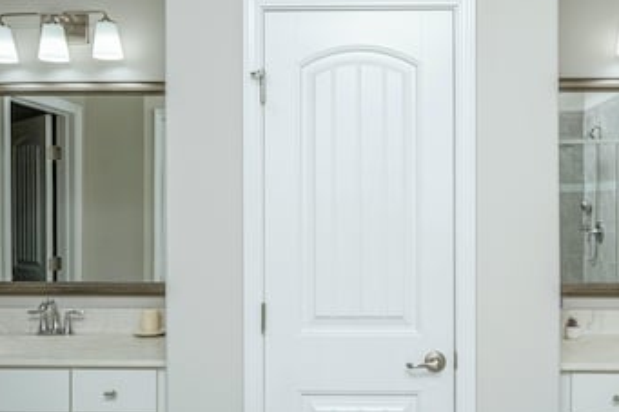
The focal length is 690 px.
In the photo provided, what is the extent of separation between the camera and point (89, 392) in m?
2.46

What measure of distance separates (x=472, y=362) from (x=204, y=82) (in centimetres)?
127

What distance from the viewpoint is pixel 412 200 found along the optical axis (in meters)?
2.25

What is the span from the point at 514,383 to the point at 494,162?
726 millimetres

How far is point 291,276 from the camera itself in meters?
2.29

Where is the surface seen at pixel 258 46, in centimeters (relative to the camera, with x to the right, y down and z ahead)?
(-16, -53, 231)

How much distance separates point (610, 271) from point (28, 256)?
249cm

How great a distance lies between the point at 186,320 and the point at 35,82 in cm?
145

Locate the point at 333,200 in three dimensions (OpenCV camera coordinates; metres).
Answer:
(0.08, -0.02, 2.29)

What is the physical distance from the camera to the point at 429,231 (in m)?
2.25

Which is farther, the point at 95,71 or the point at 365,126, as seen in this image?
the point at 95,71

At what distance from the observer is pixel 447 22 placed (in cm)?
225

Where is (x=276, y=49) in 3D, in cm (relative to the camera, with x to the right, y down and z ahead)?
(-10, -51, 230)

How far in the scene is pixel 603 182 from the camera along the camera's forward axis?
2810 mm

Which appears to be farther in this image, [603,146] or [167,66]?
[603,146]

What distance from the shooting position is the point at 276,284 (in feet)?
7.53

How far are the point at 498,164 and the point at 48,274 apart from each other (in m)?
1.99

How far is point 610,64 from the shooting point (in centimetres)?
285

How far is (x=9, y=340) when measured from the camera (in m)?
3.01

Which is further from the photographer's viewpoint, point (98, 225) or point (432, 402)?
point (98, 225)

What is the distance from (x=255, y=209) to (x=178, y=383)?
0.63 meters
